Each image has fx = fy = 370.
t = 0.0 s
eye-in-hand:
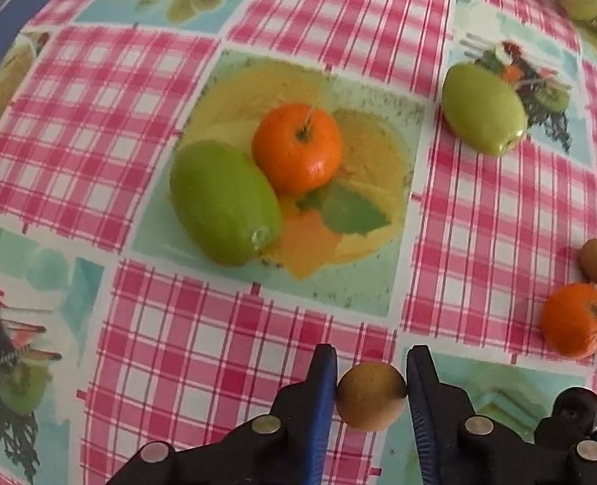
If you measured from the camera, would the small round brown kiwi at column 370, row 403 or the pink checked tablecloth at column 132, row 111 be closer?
the small round brown kiwi
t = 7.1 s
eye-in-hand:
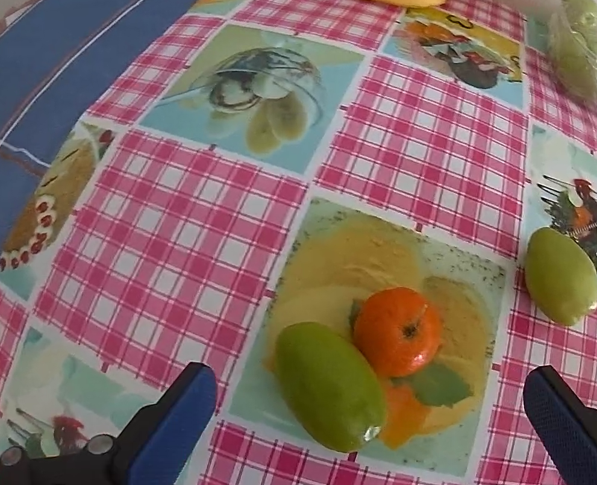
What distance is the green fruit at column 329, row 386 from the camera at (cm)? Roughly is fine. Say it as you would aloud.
thirteen centimetres
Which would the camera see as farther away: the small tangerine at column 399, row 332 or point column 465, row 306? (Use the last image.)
point column 465, row 306
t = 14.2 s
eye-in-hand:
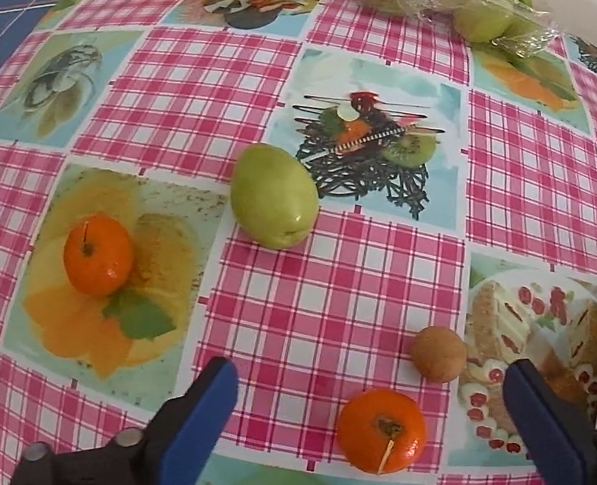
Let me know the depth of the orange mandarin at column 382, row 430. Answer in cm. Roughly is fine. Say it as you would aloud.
twelve centimetres
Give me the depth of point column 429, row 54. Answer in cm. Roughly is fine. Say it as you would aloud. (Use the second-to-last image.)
twenty-five centimetres
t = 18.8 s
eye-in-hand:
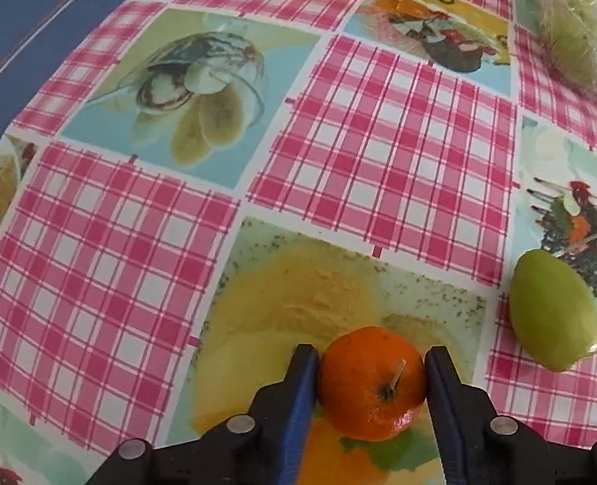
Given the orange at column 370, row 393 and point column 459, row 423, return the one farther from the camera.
the orange at column 370, row 393
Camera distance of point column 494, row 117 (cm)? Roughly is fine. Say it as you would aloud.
nineteen centimetres
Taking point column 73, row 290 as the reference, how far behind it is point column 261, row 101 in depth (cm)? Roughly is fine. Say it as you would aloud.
four centimetres
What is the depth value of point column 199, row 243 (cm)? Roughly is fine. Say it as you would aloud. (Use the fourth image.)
fifteen centimetres
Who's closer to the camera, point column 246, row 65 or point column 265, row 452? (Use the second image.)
point column 265, row 452
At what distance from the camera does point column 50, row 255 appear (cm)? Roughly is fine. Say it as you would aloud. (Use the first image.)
fifteen centimetres
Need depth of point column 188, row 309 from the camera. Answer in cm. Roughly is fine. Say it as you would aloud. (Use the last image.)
fourteen centimetres
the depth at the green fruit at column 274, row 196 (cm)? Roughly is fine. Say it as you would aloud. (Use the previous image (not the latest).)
fifteen centimetres
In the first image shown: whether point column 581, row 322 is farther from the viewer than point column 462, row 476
yes
